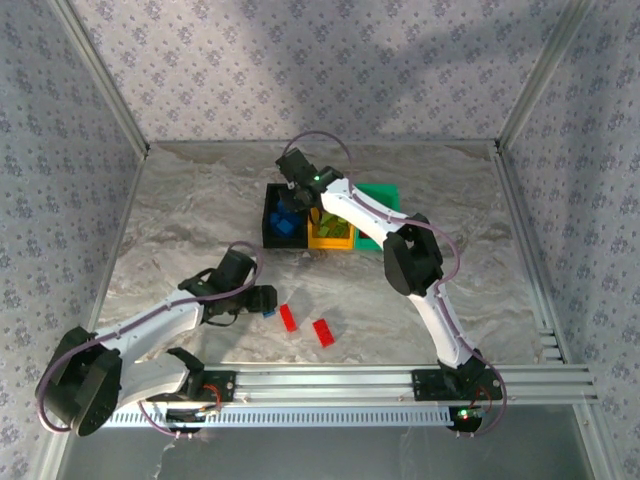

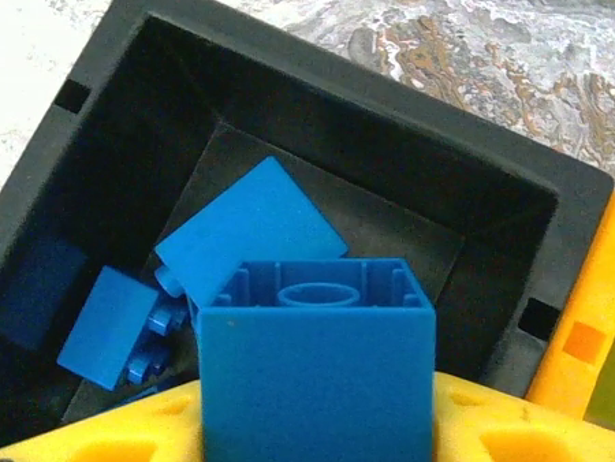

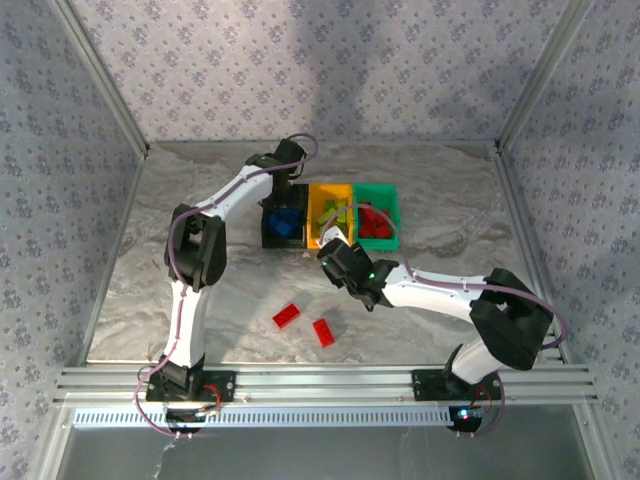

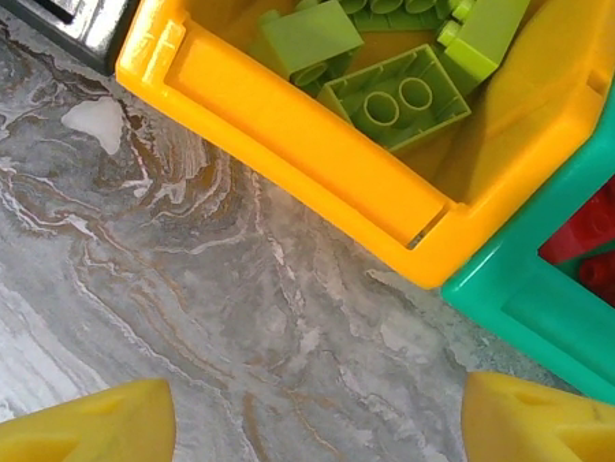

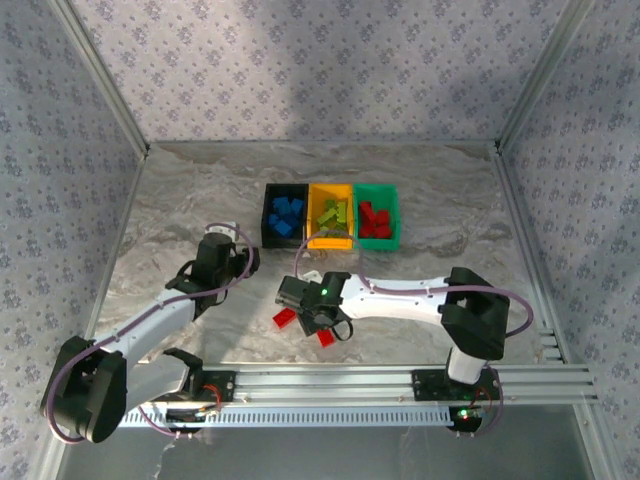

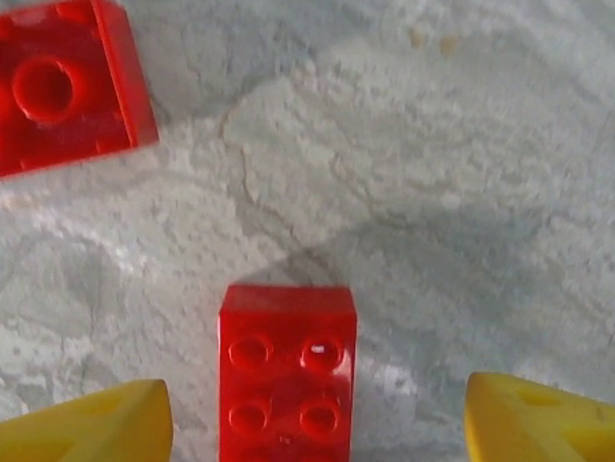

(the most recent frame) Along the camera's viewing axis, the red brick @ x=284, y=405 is 12.3 centimeters out.
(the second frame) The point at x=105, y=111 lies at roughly 12.4 centimeters from the camera.
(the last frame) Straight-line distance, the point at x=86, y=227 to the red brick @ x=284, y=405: 6.6 centimeters.
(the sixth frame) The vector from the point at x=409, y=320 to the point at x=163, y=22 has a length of 9.7 centimeters.
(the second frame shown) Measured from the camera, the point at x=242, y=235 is 13.5 centimeters away.
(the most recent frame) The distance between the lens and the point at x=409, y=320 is 14.3 centimeters.
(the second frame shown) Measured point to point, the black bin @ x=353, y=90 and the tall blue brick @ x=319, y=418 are 7.3 centimeters apart.
